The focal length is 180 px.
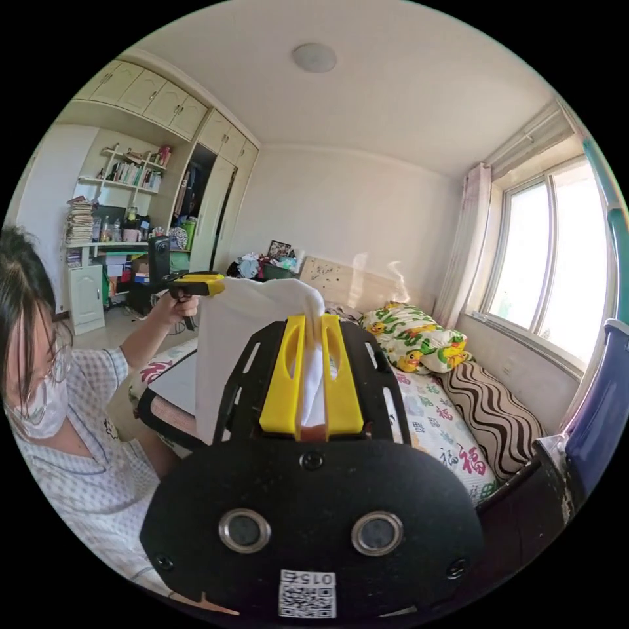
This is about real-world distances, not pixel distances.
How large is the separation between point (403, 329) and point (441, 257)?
5.966 feet

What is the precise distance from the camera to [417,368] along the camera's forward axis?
4.272ft

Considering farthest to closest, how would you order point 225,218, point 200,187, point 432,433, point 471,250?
point 225,218
point 200,187
point 471,250
point 432,433

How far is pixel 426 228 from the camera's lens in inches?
94.70

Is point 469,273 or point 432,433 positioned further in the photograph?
point 469,273

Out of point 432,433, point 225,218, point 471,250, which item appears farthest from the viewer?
point 225,218

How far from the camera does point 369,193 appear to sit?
8.097ft

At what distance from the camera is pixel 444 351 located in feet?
3.952

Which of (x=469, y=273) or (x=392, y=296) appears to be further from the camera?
(x=392, y=296)

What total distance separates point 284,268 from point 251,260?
0.518 m

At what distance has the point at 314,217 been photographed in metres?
2.727

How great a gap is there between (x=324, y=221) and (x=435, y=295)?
2.143 metres

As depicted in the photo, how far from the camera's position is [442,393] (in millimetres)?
1073

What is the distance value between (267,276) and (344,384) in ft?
8.607

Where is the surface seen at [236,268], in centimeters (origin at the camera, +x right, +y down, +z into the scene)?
(-115.2, -75.0, 248.7)

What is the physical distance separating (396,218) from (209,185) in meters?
2.912

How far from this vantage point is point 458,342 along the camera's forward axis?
1200 mm

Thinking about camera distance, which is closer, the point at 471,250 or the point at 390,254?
the point at 471,250

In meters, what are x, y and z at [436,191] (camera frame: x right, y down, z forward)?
(1.974, -2.088, 2.191)

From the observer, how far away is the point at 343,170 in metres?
2.444

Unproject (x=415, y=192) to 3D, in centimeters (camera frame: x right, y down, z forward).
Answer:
(159.4, -203.3, 229.8)

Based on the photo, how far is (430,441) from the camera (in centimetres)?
64.4

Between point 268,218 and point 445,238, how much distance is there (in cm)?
298.0
